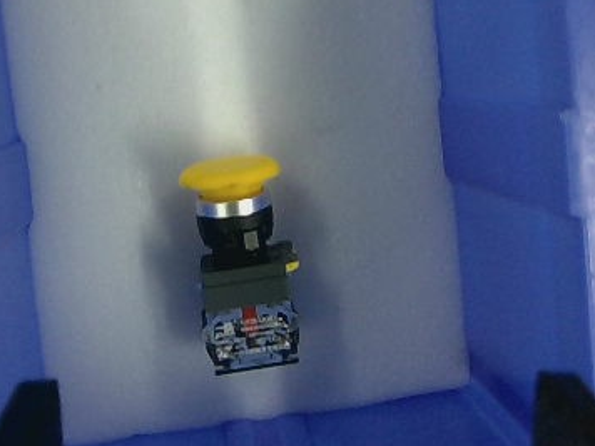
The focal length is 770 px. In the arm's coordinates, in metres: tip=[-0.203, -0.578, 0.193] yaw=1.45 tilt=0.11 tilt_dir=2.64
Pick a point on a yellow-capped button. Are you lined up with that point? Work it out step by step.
Yellow-capped button: pixel (238, 177)
Going straight down, the gripper lands at: (255, 278)
Error right in the image ≈ -0.007 m
Error up in the image ≈ 0.037 m
Image right, in the arm's axes = (cos(yaw), sin(yaw)) = (cos(1.45), sin(1.45)) = (0.121, 0.993)
Image up, in the arm's axes = (-sin(yaw), cos(yaw)) = (-0.993, 0.121)
Move = error right * image right + error up * image up = -0.007 * (0.121, 0.993) + 0.037 * (-0.993, 0.121) = (-0.038, -0.002) m
Target = tip + move = (-0.203, -0.578) + (-0.038, -0.002) = (-0.241, -0.580) m
Length of the move = sqrt((-0.038)^2 + (-0.002)^2) = 0.038 m
Lined up (within 0.02 m)? 0.038 >= 0.02, so no
